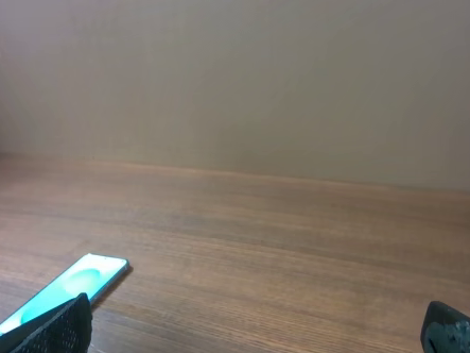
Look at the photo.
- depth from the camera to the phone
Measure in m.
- 0.405m.
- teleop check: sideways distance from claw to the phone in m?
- Left by 0.192m.
